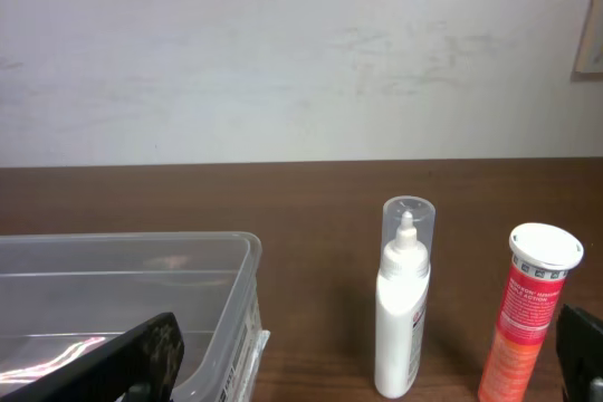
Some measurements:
[request] How far should I advance the hand so its fingertips are level with the white bottle? Use a full sentence.
[reply] In the pointing direction, the distance still to close between the jaws and the white bottle is 0.106m.
[request] What is the distance that the fingertips are from the container seen at (87, 284)? Use a full sentence.
[reply] Measured at the fingertips, my distance to the container seen at (87, 284) is 0.282m.
[request] Determine if the white bottle is positioned left of the end effector. Answer yes or no.
[reply] no
